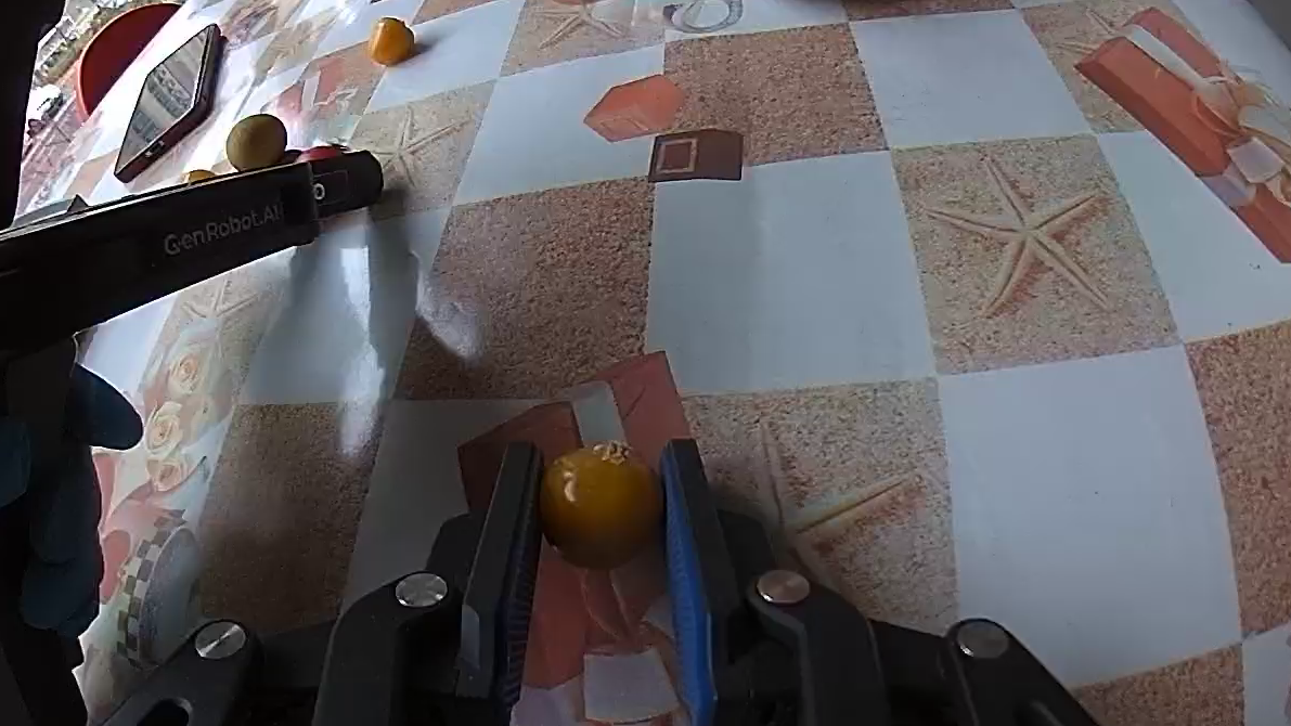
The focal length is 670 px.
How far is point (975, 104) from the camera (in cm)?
15.8
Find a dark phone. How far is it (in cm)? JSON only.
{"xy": [177, 95], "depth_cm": 34.9}
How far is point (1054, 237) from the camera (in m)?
0.128
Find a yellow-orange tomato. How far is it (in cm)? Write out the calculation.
Position in the image: (598, 492)
Edge pixels: (581, 448), (619, 565)
Span in the image = √((619 − 581)² + (565 − 448)²) = 123 px
True span ≈ 2.1 cm
Depth = focal length × true span / span in the image = 670 × 2.1 / 123 = 11.4 cm
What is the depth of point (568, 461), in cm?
11.1
